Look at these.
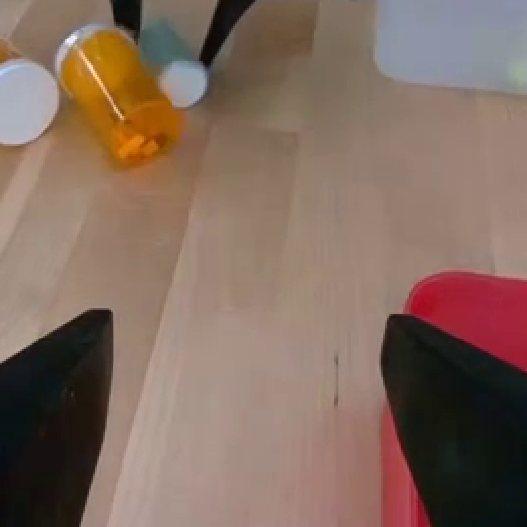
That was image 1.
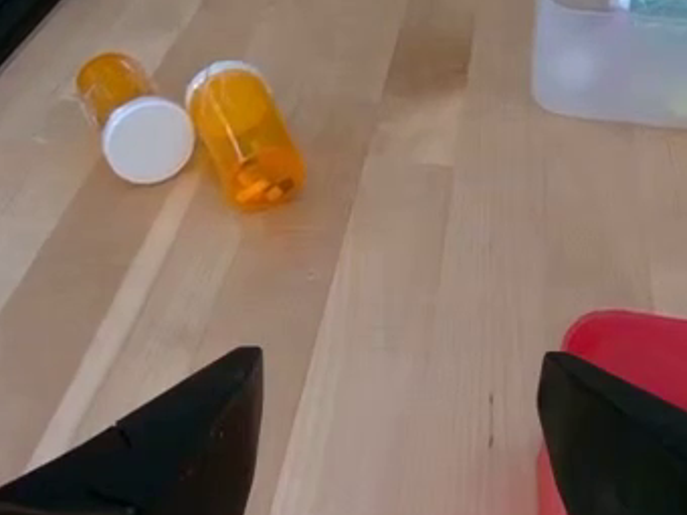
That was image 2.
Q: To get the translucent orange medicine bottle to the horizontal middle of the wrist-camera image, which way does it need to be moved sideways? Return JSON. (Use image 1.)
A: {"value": "right"}
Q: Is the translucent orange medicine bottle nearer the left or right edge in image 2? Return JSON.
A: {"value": "left"}
